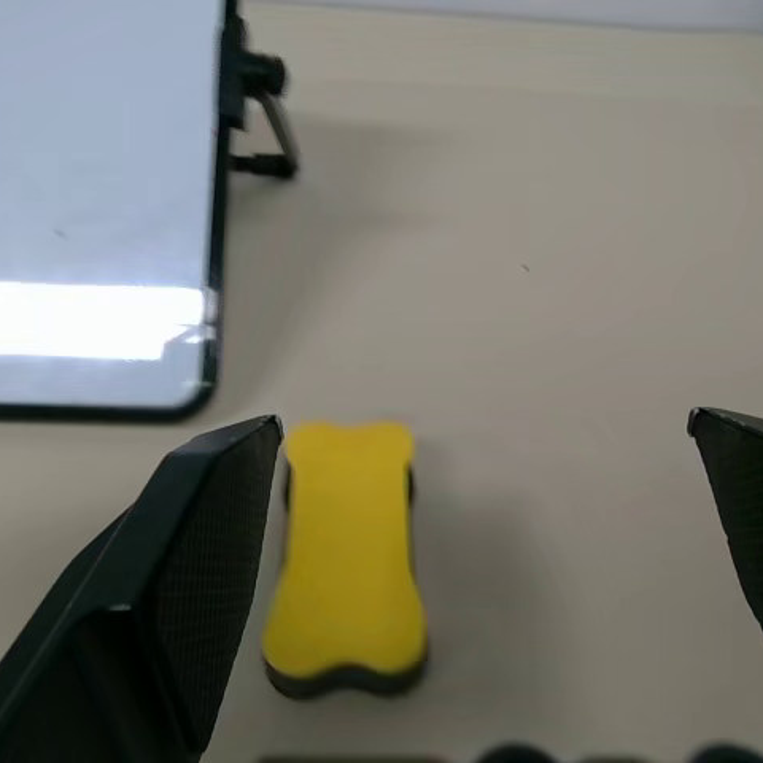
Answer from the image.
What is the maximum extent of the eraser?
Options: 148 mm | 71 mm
71 mm
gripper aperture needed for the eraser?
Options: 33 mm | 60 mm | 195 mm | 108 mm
33 mm
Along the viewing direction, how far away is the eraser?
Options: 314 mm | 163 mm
163 mm
